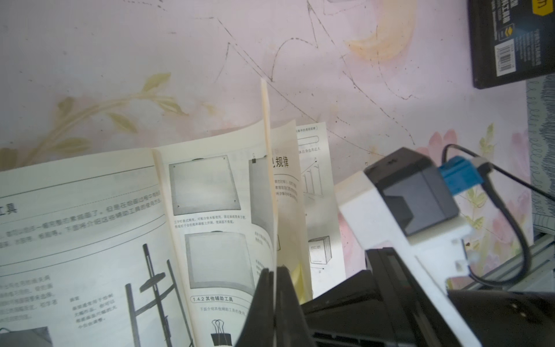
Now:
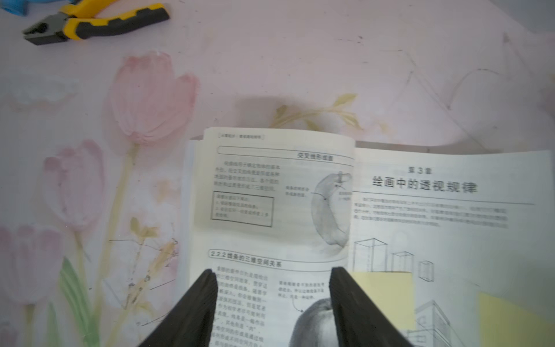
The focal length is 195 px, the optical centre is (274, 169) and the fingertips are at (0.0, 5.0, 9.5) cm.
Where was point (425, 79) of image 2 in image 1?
[244, 50]
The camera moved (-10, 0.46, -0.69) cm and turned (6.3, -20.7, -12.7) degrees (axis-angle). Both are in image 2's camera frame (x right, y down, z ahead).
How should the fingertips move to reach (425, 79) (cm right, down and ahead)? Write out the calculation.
Match in image 1: (244, 50)
Lens distortion: small
With the camera's turn undone = (244, 50) rotated by (-6.3, 20.7, 12.7) degrees = (339, 79)
Parallax in x = 339 − 425 = -86 px
Pixels from centre = 339 − 274 = 65 px
Depth = (focal length × move right − pixels from centre × move ahead) / parallax = (195 × (-10) − 65 × (-0.69)) / (-86) = (-1950 − (-44.85)) / (-86) = -1905.15 / (-86) = 22.2 cm
Right of the camera ≈ 17.2 cm
Down from the camera ≈ -9.7 cm
Offset = (right, down, depth) − fingertips = (17.2, -9.7, 22.2) − (0.0, 5.0, 9.5) = (17.2, -14.7, 12.7) cm
Would closing now pinch that exact spot? no
